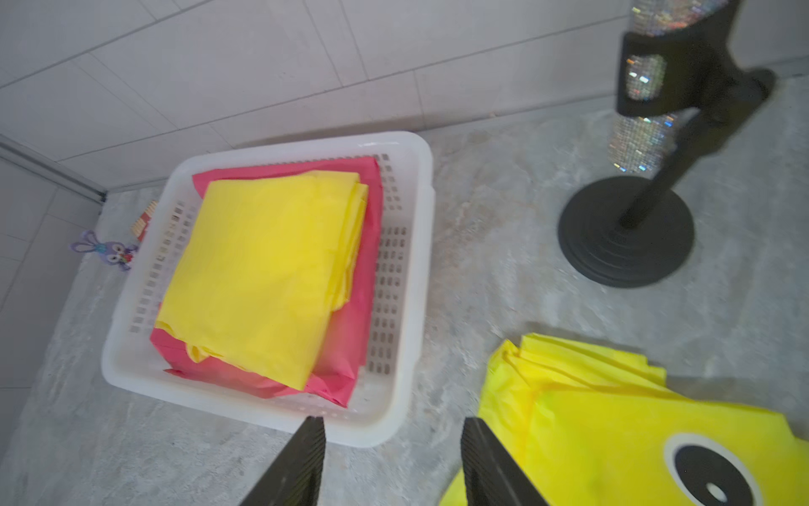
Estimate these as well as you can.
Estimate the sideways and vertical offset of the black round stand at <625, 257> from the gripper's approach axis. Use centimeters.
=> Shift 22.6 cm to the right and 3.2 cm down.
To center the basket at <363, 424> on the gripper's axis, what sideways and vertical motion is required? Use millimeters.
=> The alignment correction needed for the basket at <363, 424> in the tool frame is 25 mm to the left and 113 mm down.
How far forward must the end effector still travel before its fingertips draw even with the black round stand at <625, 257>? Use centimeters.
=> Close to 19.2 cm.
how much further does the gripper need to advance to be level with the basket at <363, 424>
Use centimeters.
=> It's 8.1 cm.
